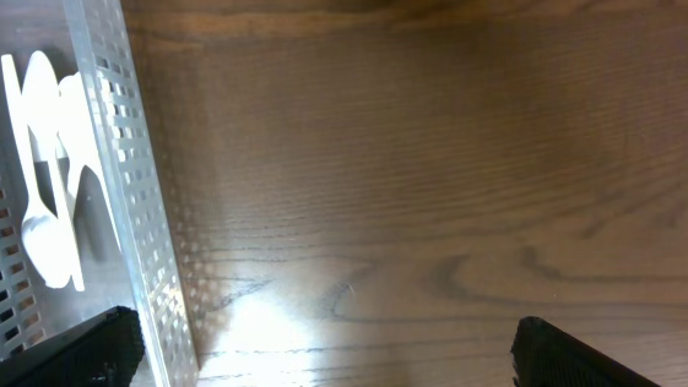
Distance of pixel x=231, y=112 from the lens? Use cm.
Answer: I'd estimate 29.0 centimeters.
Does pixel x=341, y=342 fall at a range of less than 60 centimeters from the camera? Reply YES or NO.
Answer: YES
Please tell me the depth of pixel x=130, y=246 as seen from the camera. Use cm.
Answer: Estimated at 20.5 centimeters.
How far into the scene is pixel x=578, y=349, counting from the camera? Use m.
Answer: Roughly 0.077 meters.
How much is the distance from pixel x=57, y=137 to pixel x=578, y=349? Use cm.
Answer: Approximately 31.7 centimeters.
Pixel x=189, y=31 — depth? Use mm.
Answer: I'd estimate 279 millimeters.
